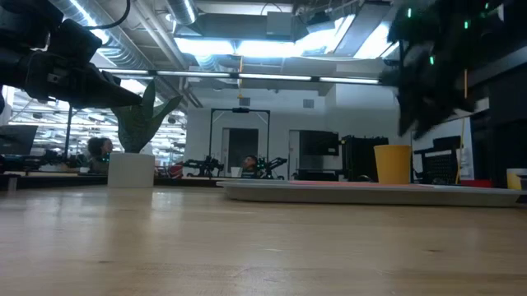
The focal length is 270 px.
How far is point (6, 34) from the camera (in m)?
0.373
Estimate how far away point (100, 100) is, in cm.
38.5
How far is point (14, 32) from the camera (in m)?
0.373
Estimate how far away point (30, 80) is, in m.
0.305
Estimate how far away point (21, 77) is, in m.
0.366
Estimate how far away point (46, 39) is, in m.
0.401
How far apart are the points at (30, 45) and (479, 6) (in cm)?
67.4
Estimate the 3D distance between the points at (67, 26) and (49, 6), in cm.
6.5
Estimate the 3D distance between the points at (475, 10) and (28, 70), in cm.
62.2
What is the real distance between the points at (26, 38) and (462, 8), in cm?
66.1
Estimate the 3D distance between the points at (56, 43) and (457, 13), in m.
0.615
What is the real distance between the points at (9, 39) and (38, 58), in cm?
15.1
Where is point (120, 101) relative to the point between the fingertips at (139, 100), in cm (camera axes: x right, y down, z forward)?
-2.2, 0.3, -1.2
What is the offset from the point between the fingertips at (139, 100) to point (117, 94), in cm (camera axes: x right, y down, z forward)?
-2.5, -0.7, -1.5
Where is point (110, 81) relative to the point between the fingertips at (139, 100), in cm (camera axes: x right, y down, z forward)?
-4.7, -3.0, 0.6
